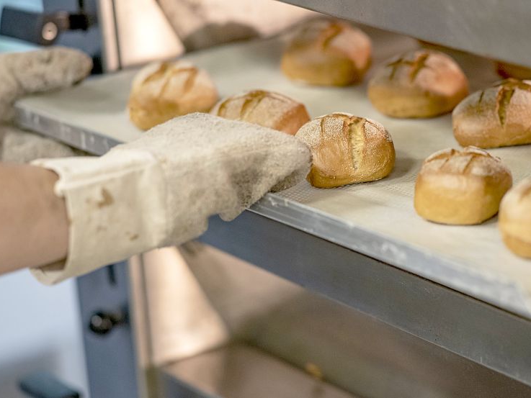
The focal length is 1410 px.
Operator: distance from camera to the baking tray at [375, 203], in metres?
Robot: Around 1.178 m.
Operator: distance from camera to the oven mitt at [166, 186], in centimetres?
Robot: 114.2 cm.
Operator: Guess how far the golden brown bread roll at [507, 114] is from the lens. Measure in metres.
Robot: It's roughly 1.287 m from the lens.
